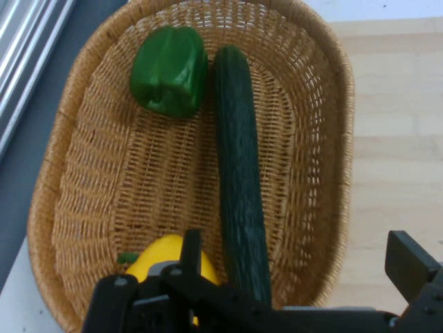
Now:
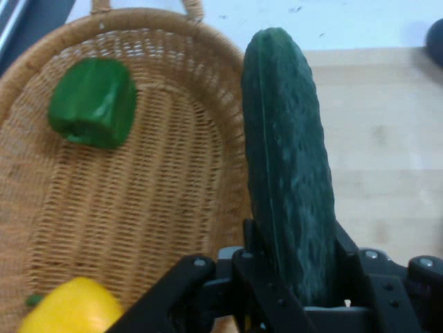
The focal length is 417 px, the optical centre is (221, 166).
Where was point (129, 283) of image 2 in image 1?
[211, 244]
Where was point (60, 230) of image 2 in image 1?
[140, 194]
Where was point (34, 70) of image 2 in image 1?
[112, 39]
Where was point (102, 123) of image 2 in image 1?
[184, 87]
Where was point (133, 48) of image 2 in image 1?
[204, 18]
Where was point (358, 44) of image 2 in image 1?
[422, 12]
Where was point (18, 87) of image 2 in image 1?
[99, 55]
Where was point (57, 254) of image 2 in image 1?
[138, 218]
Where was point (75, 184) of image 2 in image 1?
[151, 151]
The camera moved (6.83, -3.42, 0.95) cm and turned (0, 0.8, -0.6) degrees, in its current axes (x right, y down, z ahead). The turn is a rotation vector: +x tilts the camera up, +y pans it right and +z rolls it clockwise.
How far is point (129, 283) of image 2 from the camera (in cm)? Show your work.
Same point in image 1: (211, 244)
Lens distortion: small
Without the rotation = (211, 244) rotated by (0, -0.8, 0.6) degrees = (204, 244)
Shift in x = 204 - 129 = 75 px
Pixels from centre = 204 - 221 = -17 px
Depth = (focal length * move right - pixels from centre * move ahead) / shift = (417 * 6.83 - (-17) * 0.95) / 75 = (2848.11 - (-16.15)) / 75 = 2864.26 / 75 = 38.2 cm
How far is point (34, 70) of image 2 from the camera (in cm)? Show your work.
Same point in image 1: (112, 39)
Lens distortion: small
Without the rotation = (112, 39) rotated by (0, -0.8, 0.6) degrees = (107, 37)
Shift in x = 107 - 34 = 73 px
Pixels from centre = 107 - 221 = -114 px
Depth = (focal length * move right - pixels from centre * move ahead) / shift = (417 * 6.83 - (-114) * 0.95) / 73 = (2848.11 - (-108.3)) / 73 = 2956.41 / 73 = 40.5 cm
